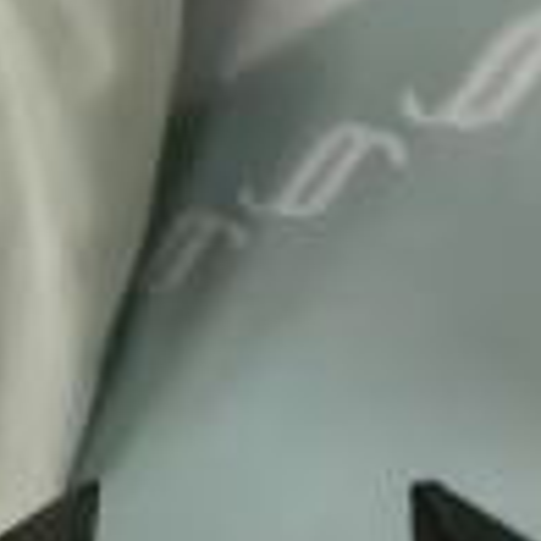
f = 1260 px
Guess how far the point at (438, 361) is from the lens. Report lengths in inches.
approximately 7.7 inches
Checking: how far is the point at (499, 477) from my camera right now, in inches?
approximately 7.7 inches
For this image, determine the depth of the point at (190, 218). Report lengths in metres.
approximately 0.219 metres
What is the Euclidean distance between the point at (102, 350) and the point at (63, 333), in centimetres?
approximately 1.1 centimetres
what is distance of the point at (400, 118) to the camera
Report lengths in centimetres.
approximately 18.7 centimetres
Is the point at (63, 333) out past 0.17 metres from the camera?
yes
